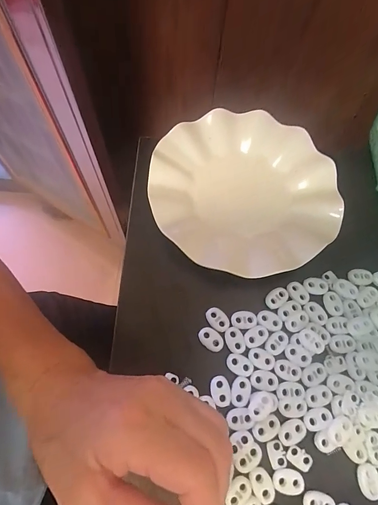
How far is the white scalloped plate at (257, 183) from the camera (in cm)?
30.5
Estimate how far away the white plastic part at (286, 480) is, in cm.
21.9
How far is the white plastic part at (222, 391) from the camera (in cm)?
23.9
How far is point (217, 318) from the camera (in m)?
0.26
